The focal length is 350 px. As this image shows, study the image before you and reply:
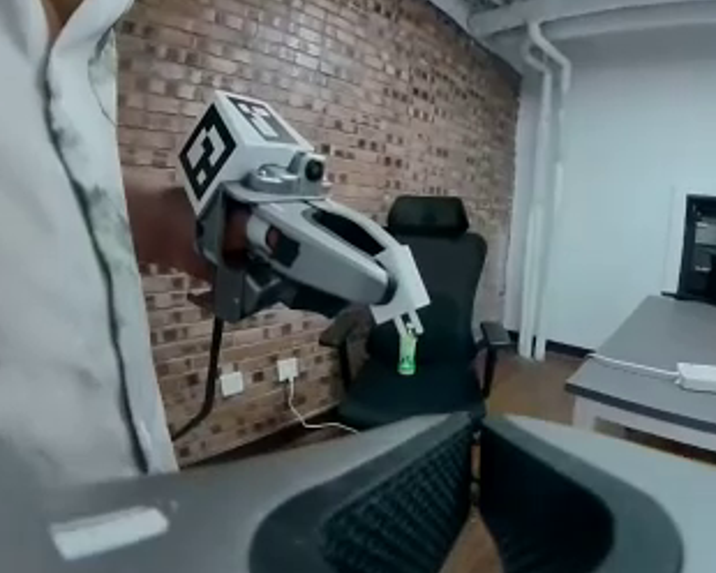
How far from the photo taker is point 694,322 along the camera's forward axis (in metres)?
0.820

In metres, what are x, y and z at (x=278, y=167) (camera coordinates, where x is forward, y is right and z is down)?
(0.221, -0.053, -0.074)

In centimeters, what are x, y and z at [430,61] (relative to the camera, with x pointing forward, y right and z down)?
(156.6, 31.4, -116.3)

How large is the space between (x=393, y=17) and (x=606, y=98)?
1.462 m

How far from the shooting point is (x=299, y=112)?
1.248 m

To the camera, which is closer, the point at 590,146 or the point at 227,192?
the point at 227,192

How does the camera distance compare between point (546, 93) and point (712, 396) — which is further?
point (546, 93)

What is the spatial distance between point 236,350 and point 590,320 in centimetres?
201.9

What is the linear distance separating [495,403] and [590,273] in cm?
107.2

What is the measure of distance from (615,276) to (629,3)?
1.611 m

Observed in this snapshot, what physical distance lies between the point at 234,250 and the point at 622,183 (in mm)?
2283

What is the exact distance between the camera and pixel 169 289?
1127mm

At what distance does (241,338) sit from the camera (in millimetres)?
1301

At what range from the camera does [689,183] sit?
134.7cm

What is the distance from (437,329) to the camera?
4.158 ft

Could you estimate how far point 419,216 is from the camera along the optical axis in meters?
1.294

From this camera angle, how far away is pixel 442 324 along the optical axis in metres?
1.263

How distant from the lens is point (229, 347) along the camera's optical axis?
1.281 metres

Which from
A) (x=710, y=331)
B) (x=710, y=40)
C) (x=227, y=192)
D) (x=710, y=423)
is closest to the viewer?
(x=227, y=192)

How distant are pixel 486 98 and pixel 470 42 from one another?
0.363 meters

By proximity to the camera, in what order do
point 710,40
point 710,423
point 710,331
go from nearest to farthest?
point 710,423 < point 710,331 < point 710,40

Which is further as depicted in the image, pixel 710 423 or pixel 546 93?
pixel 546 93

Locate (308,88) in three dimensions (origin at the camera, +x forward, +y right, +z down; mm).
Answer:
(1245, -223, -734)
